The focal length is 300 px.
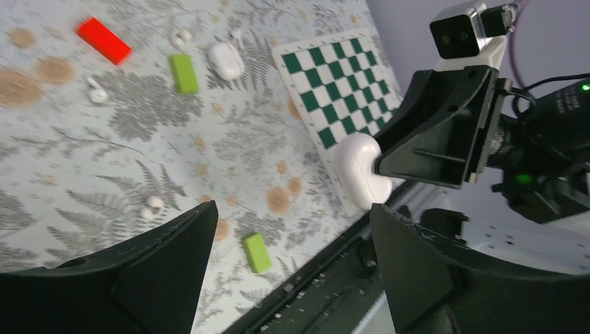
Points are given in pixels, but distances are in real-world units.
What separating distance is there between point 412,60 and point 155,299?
808mm

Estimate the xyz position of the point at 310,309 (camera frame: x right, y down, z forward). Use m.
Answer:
(0.022, 0.215, 0.458)

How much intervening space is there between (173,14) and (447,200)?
2.527ft

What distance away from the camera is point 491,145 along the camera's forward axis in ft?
0.875

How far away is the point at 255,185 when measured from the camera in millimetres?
440

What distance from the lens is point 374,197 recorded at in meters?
0.238

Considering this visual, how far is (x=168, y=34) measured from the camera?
39.8 centimetres

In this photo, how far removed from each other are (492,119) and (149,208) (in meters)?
0.355

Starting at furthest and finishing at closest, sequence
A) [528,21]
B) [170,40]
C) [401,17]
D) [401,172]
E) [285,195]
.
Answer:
[401,17] → [528,21] → [285,195] → [170,40] → [401,172]

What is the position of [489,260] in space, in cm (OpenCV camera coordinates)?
(5.0, 2.4, 7.7)

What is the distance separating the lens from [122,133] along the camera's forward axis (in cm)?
34.0

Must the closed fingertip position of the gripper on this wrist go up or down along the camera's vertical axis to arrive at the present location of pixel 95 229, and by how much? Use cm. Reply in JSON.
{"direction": "down", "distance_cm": 4.3}

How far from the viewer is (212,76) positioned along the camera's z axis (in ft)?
1.408

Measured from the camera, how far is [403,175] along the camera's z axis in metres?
0.236

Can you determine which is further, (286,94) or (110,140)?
(286,94)

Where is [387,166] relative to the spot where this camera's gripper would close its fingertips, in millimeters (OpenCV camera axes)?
(72, -21, 80)

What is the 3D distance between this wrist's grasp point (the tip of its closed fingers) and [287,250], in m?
0.322

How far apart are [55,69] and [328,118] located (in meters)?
0.408

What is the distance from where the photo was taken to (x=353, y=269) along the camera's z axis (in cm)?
53.1

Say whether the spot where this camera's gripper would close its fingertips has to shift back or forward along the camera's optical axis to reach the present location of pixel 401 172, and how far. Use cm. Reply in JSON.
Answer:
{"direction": "forward", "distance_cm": 8.7}

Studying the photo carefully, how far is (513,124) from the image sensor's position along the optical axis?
0.931 feet

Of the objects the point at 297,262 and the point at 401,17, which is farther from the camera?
the point at 401,17

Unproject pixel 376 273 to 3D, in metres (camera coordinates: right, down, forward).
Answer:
(0.150, 0.195, 0.561)

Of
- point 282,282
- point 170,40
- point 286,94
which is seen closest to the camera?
point 170,40

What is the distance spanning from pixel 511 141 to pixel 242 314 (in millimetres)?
365

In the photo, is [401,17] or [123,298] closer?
[123,298]

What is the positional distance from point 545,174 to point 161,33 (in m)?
0.476
